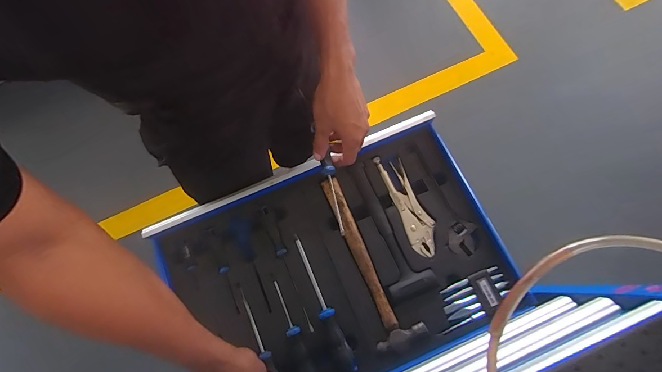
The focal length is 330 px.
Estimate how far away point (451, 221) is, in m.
0.656
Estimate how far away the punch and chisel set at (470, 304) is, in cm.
60.7
